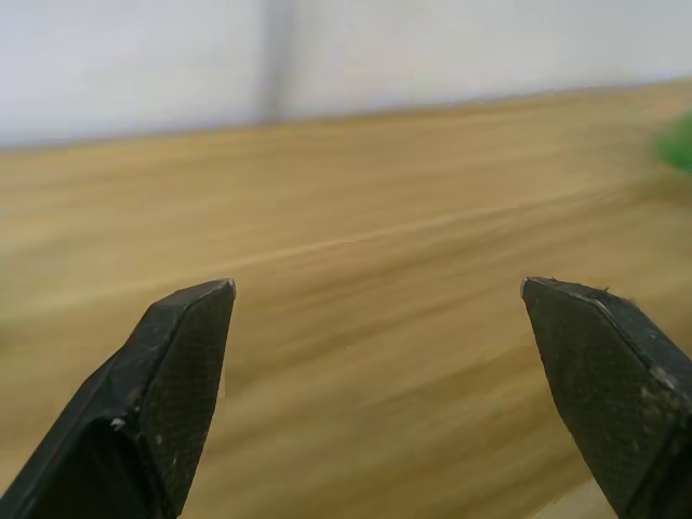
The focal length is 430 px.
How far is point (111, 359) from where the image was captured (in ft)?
0.214

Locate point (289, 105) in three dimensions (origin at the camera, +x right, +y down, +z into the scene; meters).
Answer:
(-0.035, -0.099, 0.271)

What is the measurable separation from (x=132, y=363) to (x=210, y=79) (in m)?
0.211

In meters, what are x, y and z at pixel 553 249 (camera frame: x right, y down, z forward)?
(0.116, -0.006, 0.234)

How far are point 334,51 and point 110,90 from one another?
12.7 centimetres

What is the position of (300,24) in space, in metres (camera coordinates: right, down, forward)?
(-0.024, -0.131, 0.234)

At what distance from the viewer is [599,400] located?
0.230 feet

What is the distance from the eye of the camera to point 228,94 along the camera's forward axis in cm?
24.7

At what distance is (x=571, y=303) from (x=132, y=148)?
9.42 inches

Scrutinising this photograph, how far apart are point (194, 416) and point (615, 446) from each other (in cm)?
7.0

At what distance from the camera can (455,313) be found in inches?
7.72

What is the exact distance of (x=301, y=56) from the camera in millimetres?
249

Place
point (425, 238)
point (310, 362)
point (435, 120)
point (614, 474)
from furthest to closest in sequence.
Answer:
1. point (435, 120)
2. point (425, 238)
3. point (310, 362)
4. point (614, 474)

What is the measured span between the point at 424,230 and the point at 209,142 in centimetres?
13.7

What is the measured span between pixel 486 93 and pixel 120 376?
0.345 metres

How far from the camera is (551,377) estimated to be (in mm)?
85

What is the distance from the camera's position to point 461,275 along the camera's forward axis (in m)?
0.212

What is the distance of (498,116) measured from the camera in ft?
1.025

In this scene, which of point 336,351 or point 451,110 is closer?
point 336,351

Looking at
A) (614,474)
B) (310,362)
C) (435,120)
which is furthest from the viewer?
(435,120)

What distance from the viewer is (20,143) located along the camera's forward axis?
0.215 metres

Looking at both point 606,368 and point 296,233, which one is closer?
point 606,368

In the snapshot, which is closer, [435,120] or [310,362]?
[310,362]
